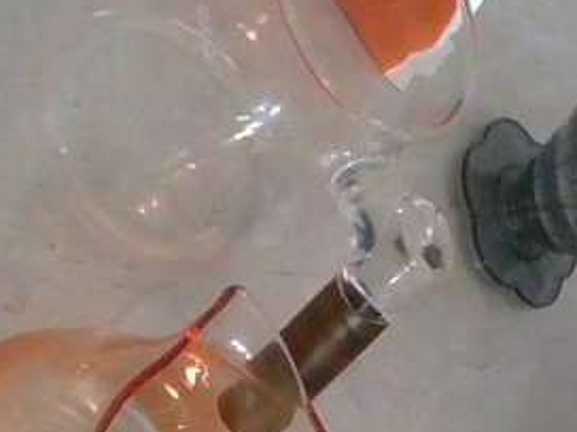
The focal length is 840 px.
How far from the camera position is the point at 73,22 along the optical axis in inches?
11.48

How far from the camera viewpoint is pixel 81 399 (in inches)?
10.03

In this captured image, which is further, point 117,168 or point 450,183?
point 450,183

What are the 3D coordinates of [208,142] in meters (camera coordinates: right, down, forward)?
(-0.030, -0.027, 0.318)

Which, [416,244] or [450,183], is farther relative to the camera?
[450,183]

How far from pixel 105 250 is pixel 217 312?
95 mm

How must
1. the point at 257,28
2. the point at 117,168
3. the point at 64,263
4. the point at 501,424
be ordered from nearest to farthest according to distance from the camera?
the point at 64,263 → the point at 117,168 → the point at 257,28 → the point at 501,424

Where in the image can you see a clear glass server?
[238,96]

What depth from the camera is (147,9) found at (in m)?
0.32

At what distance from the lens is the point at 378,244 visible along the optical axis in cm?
21.8

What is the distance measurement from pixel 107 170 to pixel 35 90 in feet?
0.11

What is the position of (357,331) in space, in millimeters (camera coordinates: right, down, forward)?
(19, 32, 226)

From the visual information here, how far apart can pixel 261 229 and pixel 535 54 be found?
252 millimetres

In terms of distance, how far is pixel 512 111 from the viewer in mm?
466

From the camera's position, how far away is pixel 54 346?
0.25 metres

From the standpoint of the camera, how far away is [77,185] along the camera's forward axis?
27.5 centimetres

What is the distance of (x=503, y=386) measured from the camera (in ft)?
1.31

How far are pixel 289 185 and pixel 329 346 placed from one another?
0.12m
